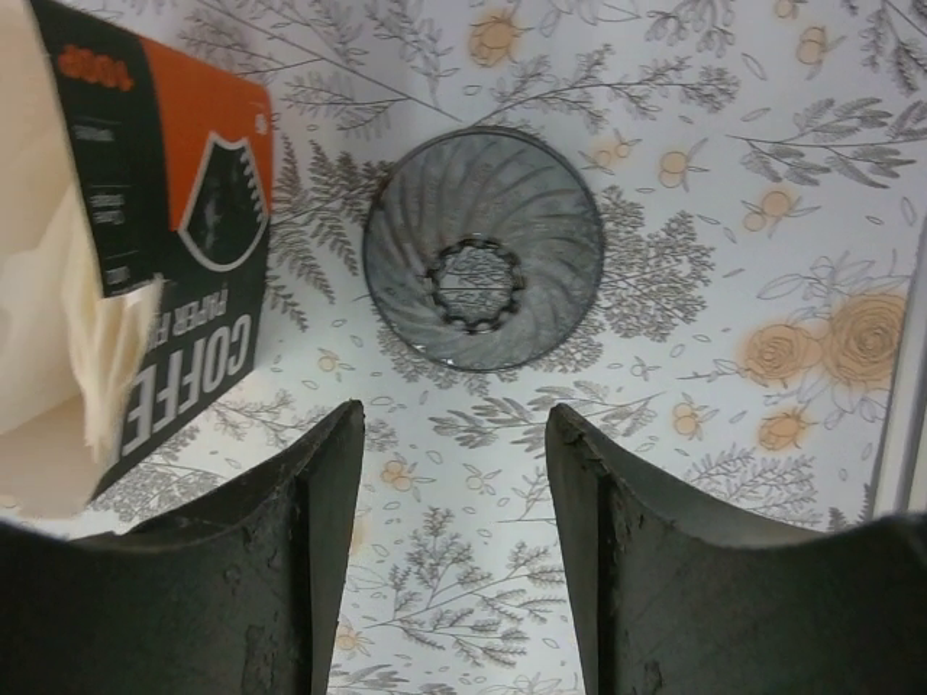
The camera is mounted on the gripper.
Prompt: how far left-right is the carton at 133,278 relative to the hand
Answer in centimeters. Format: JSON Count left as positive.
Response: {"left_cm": 8.6}

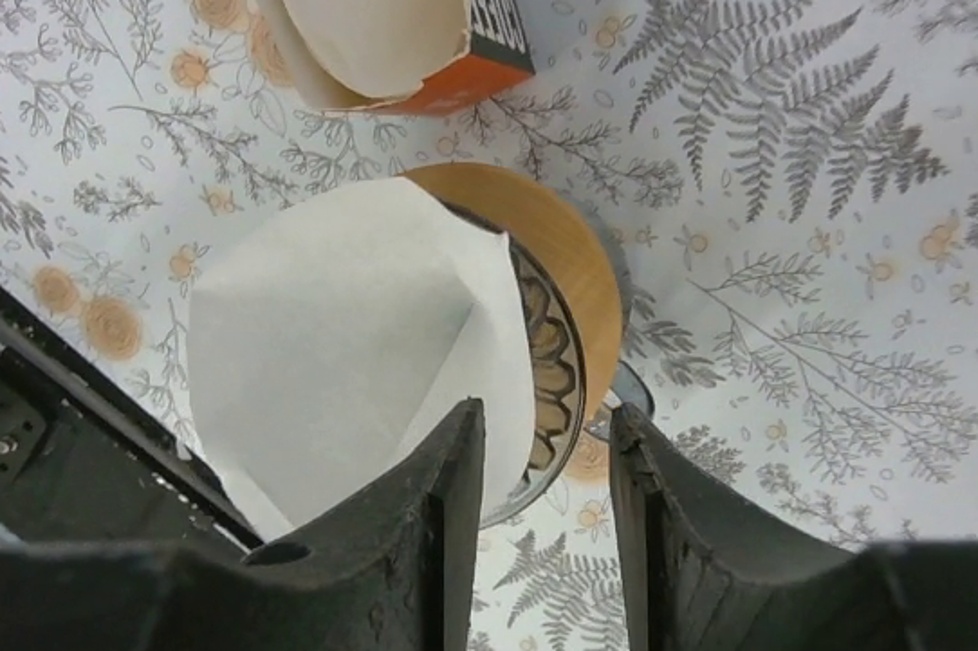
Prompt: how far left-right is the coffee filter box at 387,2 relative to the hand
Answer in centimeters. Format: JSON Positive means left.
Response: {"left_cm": 5.2}

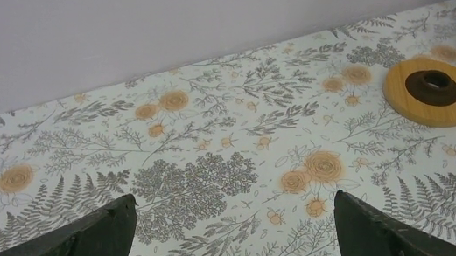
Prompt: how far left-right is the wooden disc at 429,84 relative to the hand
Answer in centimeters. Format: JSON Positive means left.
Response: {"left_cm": -25.9}

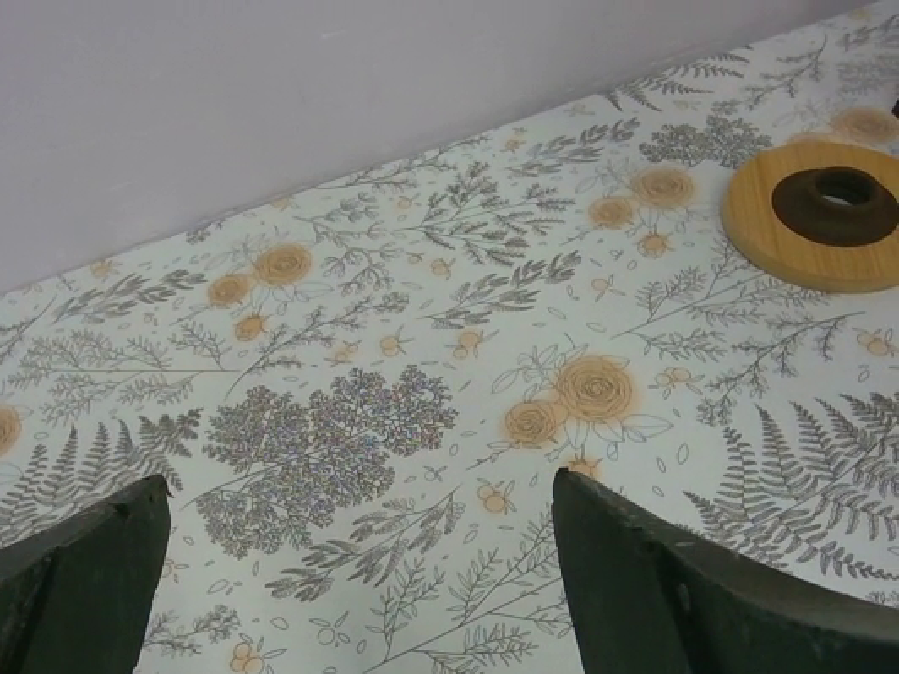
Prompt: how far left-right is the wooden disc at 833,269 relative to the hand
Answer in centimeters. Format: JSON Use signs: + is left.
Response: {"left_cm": -26.8}

